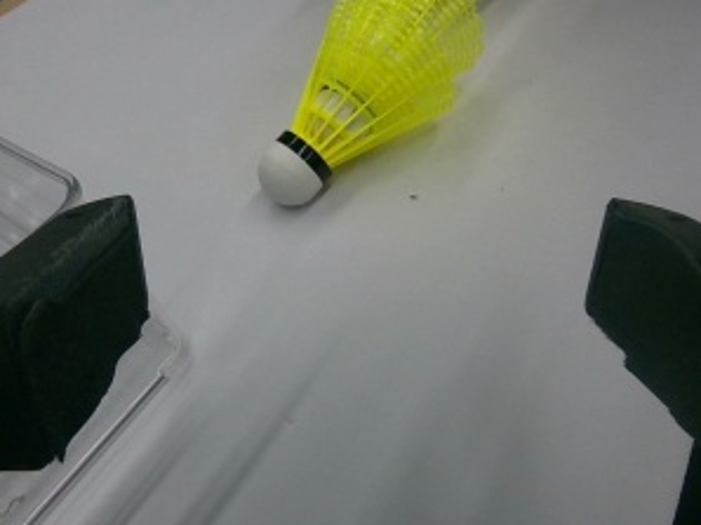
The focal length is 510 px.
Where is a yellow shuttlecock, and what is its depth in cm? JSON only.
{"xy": [403, 34], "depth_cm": 20.4}
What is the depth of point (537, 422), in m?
0.144
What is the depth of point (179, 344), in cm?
18.1
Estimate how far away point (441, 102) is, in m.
0.220
